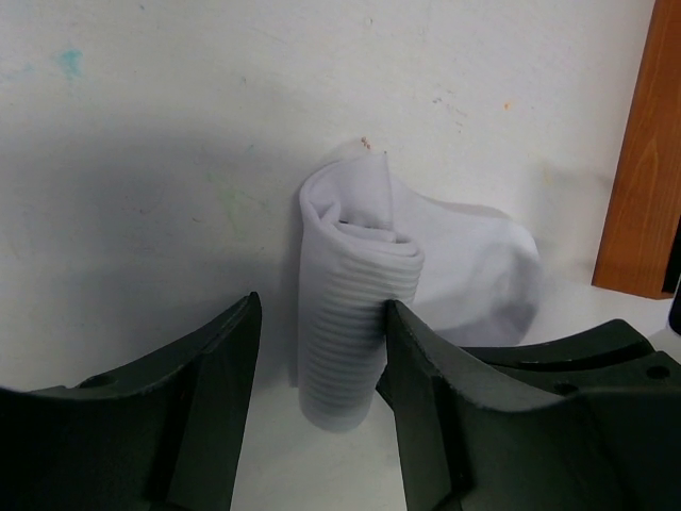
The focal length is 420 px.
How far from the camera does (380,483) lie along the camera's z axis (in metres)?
0.23

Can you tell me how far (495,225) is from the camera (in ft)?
0.75

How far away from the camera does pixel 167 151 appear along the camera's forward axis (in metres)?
0.12

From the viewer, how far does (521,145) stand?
0.25 meters

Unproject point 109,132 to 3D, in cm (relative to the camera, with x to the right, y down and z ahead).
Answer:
(-6.4, -3.5, 11.4)

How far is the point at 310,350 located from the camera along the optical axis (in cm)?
15.6

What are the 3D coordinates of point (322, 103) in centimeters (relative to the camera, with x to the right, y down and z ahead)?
(-0.6, -5.8, 15.6)

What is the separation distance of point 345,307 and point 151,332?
6.4cm

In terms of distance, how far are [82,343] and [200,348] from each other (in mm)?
50

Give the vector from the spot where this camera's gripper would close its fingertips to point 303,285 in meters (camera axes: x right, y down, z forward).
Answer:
(-0.007, -0.008, 0.003)

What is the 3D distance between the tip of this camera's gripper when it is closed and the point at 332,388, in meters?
0.03

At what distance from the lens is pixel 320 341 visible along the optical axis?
15.1 centimetres

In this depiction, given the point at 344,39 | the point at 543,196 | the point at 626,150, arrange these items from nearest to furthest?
the point at 344,39 → the point at 543,196 → the point at 626,150

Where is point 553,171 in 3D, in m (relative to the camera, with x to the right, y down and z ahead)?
(0.146, -0.058, 0.280)

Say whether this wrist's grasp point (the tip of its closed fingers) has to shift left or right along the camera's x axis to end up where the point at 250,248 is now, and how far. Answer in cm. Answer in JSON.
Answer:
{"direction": "left", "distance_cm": 2.6}

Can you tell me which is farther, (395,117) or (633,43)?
(633,43)

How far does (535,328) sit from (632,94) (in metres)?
0.21

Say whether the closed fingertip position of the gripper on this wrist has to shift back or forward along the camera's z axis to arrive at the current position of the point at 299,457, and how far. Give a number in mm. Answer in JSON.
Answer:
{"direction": "forward", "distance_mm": 35}

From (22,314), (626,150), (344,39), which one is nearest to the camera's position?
(22,314)

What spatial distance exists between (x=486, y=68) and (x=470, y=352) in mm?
144

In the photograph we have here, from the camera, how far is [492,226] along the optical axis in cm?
22.8

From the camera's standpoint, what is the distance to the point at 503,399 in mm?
65

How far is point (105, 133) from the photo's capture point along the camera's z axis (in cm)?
11.4

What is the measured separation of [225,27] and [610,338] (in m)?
0.20

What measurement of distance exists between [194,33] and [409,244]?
0.321 ft

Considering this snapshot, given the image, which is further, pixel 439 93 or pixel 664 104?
pixel 664 104
